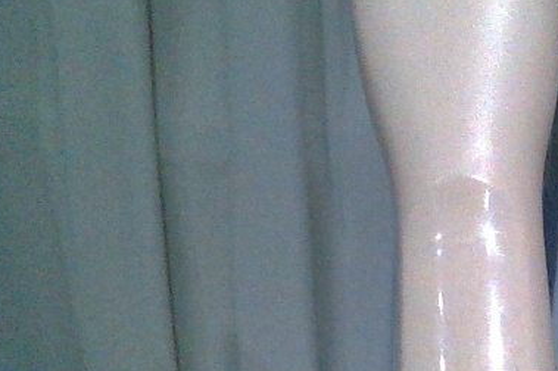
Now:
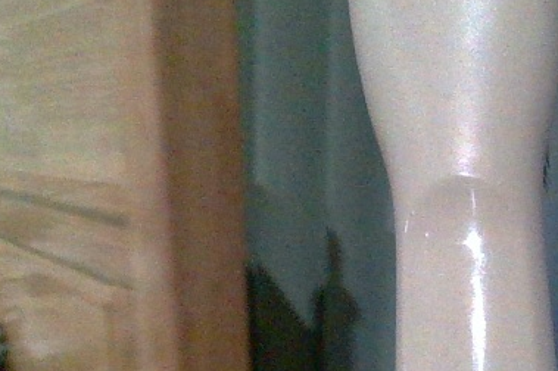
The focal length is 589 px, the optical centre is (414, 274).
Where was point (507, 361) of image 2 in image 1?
moved
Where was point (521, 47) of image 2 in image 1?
moved
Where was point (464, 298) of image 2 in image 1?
moved
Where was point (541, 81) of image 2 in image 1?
moved
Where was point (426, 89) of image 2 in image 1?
moved
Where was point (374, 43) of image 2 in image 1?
moved
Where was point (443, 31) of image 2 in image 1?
moved
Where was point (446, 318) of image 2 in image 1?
moved
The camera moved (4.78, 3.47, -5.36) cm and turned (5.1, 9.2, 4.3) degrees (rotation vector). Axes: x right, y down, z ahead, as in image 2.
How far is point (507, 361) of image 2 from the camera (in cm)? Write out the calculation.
In image 1: it moved, so can't triangulate
Estimated depth ~ 7.5 cm
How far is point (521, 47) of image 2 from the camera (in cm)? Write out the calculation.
In image 1: it moved, so can't triangulate
Estimated depth ~ 9.2 cm
